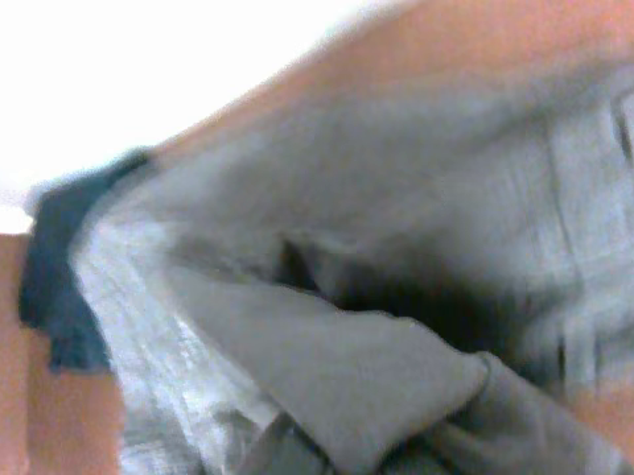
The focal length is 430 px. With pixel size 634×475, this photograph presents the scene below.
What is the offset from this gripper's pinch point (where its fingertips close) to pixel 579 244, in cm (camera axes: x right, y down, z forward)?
(12.9, -3.1, 11.7)

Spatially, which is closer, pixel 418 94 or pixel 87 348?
pixel 418 94

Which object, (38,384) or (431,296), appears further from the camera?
(38,384)

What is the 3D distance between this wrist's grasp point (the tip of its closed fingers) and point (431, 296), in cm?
18.0

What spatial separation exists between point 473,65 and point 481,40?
1.6cm

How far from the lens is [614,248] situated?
0.657 feet

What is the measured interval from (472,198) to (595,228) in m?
0.069

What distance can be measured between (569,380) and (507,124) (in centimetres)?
14.8

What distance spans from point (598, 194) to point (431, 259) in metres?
0.099

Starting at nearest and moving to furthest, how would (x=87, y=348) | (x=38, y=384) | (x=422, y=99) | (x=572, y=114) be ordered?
(x=572, y=114) → (x=422, y=99) → (x=87, y=348) → (x=38, y=384)

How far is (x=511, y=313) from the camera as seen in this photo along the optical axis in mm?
235

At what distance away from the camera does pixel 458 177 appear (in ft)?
0.856

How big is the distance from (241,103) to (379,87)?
16.4cm

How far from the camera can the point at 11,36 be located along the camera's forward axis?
1.173ft

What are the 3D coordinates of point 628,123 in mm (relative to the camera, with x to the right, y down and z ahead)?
(158, -58, 203)

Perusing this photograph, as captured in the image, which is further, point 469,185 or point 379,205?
point 379,205

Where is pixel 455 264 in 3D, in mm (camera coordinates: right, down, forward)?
(85, 17, 256)

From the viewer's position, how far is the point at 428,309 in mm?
263

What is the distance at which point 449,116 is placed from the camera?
0.272m

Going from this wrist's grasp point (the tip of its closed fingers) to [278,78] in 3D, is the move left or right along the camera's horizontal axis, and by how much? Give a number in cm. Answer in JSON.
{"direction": "left", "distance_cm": 4.2}

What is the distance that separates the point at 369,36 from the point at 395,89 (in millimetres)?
53

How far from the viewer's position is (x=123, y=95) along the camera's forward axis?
455 mm

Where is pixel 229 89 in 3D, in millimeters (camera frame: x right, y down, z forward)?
(-87, -149, 437)

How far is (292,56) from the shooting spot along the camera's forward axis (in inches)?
14.87

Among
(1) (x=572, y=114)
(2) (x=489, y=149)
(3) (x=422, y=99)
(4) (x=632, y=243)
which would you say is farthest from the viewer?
(3) (x=422, y=99)

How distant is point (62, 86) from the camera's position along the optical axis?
0.433 meters

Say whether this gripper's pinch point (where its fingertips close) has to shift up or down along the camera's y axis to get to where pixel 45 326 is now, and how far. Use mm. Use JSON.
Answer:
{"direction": "down", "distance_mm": 84}
